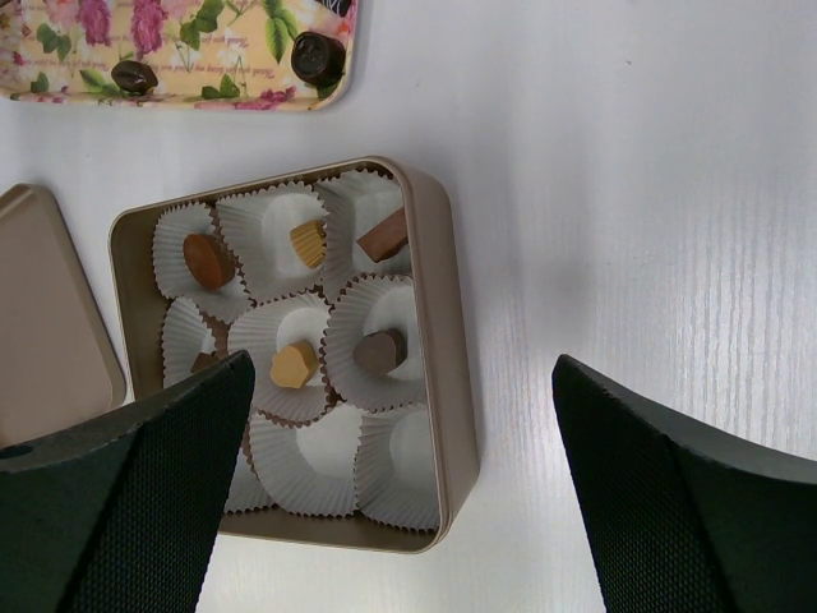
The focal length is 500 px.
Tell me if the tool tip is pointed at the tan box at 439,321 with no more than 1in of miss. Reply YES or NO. NO.
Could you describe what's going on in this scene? An open brownish box sits on a white surface, with white pleated paper cups inside, some holding chocolate-like pieces and some empty. A floral tray with dark pieces is at the upper left, and a flat brown lid-like item is at the left edge. Two black gripper fingers reach in from the bottom.
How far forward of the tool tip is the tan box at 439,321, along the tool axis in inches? 2.5in.
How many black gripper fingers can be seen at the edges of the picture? Two
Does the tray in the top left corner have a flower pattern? Yes, it does.
